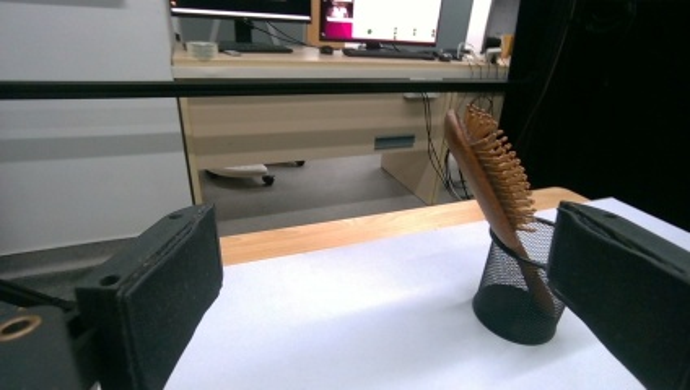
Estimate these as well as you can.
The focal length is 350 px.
[request] The surface at column 438, row 163 — depth? Use metres. Reply in plain English.
[reply] The surface at column 438, row 163 appears at a camera distance of 1.79 m.
[request] Give the 3D distance separating the surface at column 122, row 132 and the surface at column 350, row 21. Use metres. Reply in plain English.
[reply] The straight-line distance between the surface at column 122, row 132 and the surface at column 350, row 21 is 1.09 m.
[request] What is the depth value of the surface at column 305, row 15? Use metres. Reply in plain English.
[reply] In camera coordinates, the surface at column 305, row 15 has a depth of 1.62 m.
